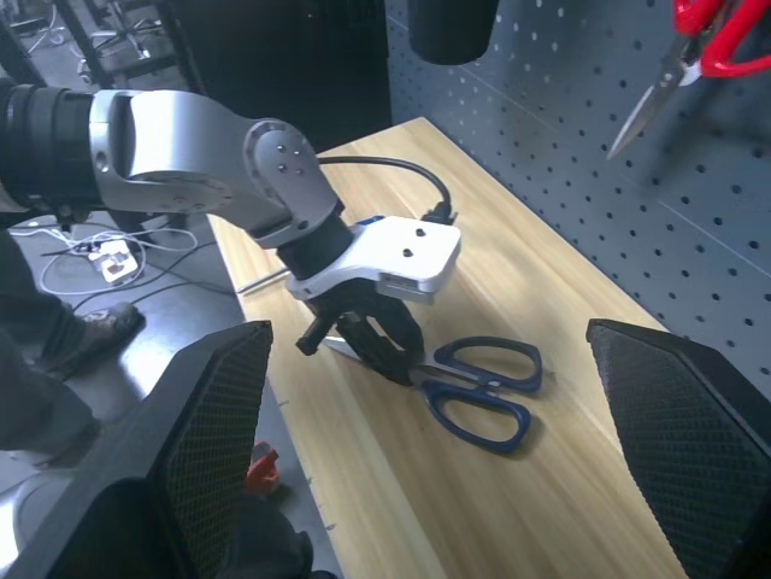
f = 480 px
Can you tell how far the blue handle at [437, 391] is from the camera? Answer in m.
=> 0.35 m
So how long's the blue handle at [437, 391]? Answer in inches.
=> 3 in
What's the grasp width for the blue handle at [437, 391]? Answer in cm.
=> 4 cm
